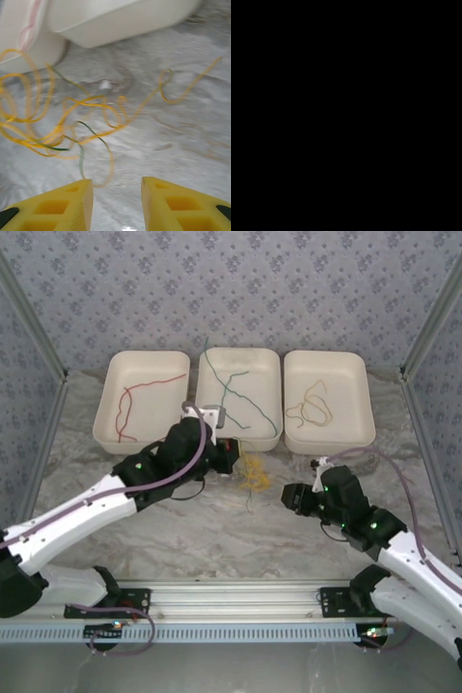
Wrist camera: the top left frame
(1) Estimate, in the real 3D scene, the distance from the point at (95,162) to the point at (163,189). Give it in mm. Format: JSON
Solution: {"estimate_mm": 228}
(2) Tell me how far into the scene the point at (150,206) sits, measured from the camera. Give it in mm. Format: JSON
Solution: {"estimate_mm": 73}
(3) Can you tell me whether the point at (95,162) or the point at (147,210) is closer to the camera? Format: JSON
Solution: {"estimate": "point at (147,210)"}
